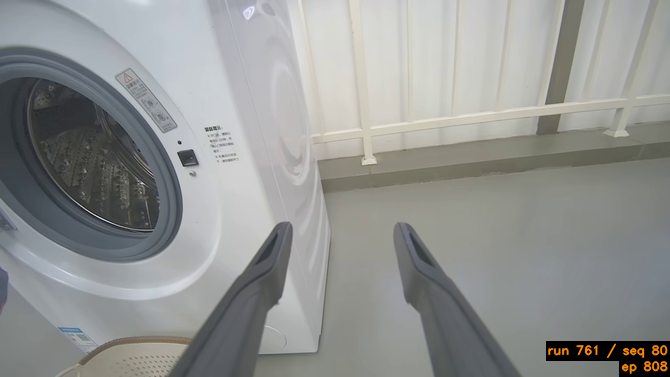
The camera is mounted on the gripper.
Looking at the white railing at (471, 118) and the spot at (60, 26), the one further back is the white railing at (471, 118).
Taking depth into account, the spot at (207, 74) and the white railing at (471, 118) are 1070 mm apart.
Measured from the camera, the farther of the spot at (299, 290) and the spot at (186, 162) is the spot at (299, 290).
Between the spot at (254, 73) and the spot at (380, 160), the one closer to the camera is the spot at (254, 73).
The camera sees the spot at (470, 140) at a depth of 1179 mm.
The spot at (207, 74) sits 274 mm from the camera.
